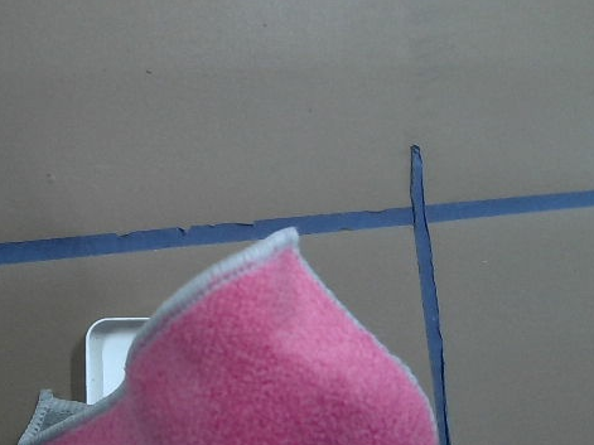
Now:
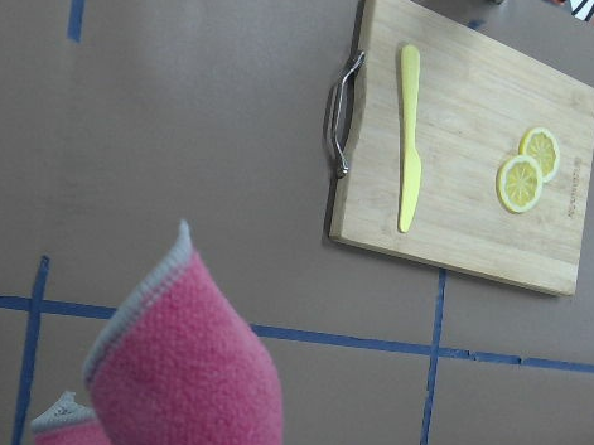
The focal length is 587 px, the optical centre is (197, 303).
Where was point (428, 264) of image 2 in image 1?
out of view
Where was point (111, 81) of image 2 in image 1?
out of view
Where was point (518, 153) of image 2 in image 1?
out of view
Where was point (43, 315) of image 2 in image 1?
[430, 226]
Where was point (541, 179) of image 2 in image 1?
out of view
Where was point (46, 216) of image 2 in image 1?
[402, 91]
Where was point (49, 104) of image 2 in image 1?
out of view
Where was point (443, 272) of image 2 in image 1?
out of view
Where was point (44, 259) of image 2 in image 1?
[415, 149]
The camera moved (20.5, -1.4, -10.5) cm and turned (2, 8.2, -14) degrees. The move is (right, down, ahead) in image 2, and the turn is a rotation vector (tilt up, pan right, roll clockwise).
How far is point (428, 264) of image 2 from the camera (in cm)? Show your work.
Same point in image 1: out of view, so can't triangulate
Estimated depth ≈ 58.5 cm
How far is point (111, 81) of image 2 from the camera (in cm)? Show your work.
Same point in image 1: out of view, so can't triangulate
Estimated depth ≈ 46.3 cm
